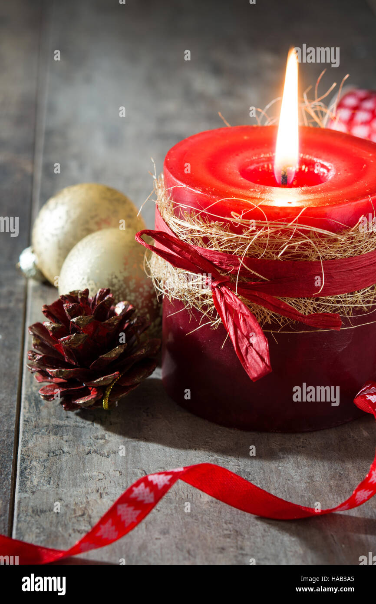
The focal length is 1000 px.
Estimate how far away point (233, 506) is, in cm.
31.5
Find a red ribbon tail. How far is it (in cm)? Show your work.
Position in the image: (244, 333)
Opposite edges: (221, 287), (264, 374)
Span in the image = √((264 − 221)² + (374 − 287)²) = 97 px
Physical span ≈ 3.1 cm
Depth = focal length × physical span ÷ span in the image = 1000 × 3.1 ÷ 97 = 32.0 cm
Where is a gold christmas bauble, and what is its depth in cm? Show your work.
Position in the image: (77, 222)
Opposite edges: (32, 249), (123, 194)
Span in the image = √((123 − 32)² + (249 − 194)²) = 106 px
Physical span ≈ 4.3 cm
Depth = focal length × physical span ÷ span in the image = 1000 × 4.3 ÷ 106 = 40.6 cm
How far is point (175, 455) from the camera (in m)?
0.34
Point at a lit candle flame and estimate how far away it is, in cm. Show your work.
Position in the image: (288, 127)
Opposite edges: (285, 185), (293, 49)
Span in the image = √((293 − 285)² + (185 − 49)²) = 136 px
Physical span ≈ 4.5 cm
Depth = focal length × physical span ÷ span in the image = 1000 × 4.5 ÷ 136 = 33.1 cm
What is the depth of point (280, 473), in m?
0.33
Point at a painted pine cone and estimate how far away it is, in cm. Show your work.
Position in the image: (90, 350)
Opposite edges: (28, 362), (159, 340)
Span in the image = √((159 − 28)² + (362 − 340)²) = 133 px
Physical span ≈ 4.5 cm
Depth = focal length × physical span ÷ span in the image = 1000 × 4.5 ÷ 133 = 33.8 cm
